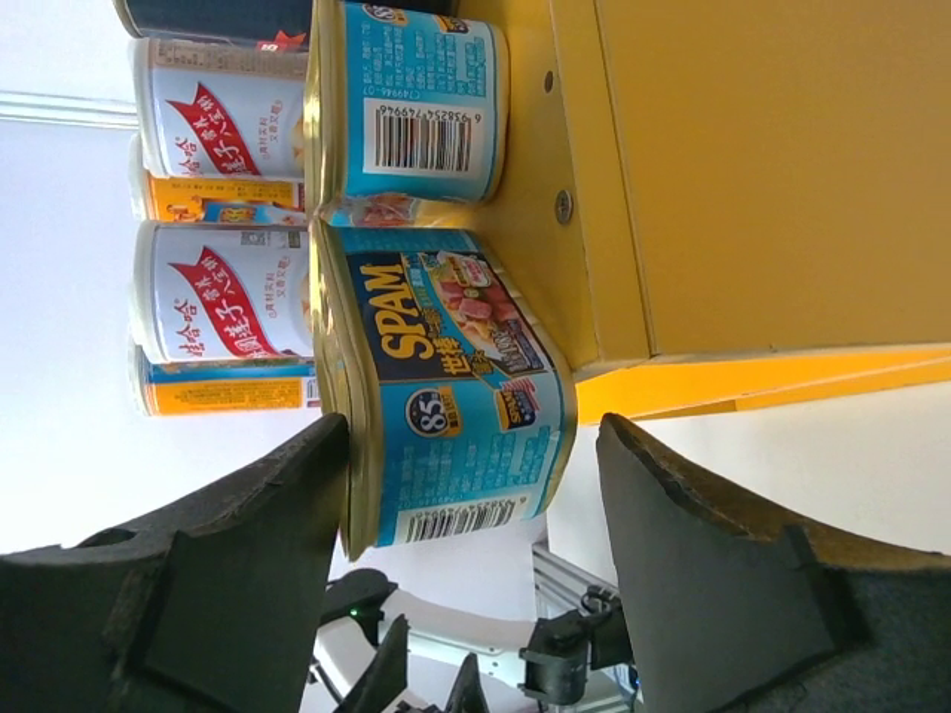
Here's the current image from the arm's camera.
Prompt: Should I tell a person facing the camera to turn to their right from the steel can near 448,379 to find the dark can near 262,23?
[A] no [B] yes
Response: [B] yes

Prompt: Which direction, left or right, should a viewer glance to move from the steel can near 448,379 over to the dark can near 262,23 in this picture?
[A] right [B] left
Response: [B] left

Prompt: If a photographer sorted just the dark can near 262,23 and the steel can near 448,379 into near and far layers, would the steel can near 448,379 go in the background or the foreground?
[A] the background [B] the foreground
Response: [B] the foreground

